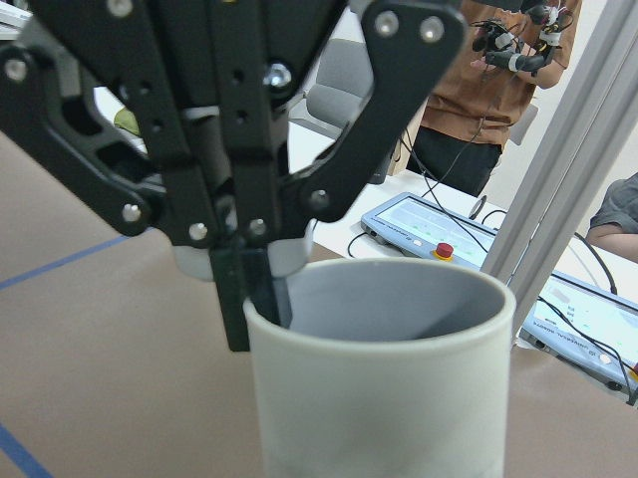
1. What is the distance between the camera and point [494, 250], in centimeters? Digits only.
47.2
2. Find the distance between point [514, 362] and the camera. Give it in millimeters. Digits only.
498
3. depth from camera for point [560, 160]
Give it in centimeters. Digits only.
41.1
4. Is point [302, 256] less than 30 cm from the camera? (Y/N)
Y
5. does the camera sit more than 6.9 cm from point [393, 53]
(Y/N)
Y
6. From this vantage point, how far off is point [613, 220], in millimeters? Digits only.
1192
